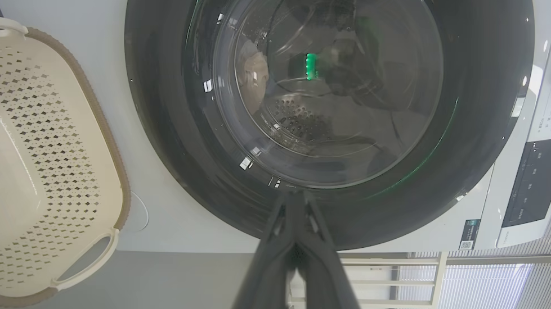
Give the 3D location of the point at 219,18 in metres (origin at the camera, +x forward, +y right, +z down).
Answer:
(0.376, -0.073, -0.179)

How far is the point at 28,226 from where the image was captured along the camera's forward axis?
1.413 ft

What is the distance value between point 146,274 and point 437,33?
2.715ft

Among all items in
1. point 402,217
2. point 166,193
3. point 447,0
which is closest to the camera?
point 447,0

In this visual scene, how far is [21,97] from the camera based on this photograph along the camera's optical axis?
16.23 inches

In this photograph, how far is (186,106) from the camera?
1.255 feet

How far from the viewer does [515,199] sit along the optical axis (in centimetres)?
40.7

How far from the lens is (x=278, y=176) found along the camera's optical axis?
0.446 metres

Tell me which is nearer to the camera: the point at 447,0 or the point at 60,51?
the point at 447,0

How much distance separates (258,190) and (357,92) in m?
0.206

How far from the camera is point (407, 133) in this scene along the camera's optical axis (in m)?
0.365

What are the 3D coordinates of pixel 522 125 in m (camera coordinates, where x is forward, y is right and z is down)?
(0.360, 0.361, -0.045)

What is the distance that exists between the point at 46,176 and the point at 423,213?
570mm

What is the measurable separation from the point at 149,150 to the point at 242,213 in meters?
0.180

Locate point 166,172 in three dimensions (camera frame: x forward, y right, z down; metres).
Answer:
(0.459, -0.174, 0.029)

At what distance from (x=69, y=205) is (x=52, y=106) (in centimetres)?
15.4

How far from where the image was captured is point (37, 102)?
41.5 cm

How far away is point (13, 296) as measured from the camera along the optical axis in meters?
0.312

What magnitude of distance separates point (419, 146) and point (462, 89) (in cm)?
8.9

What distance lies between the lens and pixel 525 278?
0.717 meters

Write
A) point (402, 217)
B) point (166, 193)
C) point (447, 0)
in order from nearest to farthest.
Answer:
point (447, 0) < point (402, 217) < point (166, 193)
